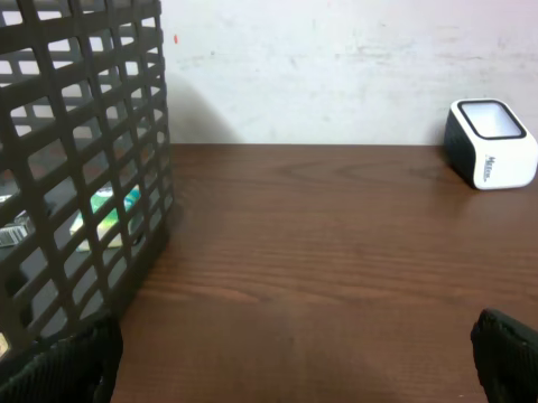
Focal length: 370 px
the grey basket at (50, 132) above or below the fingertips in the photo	Above
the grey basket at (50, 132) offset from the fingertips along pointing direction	11.6cm
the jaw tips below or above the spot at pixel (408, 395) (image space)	Above
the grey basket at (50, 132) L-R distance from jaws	Left: 12.7cm
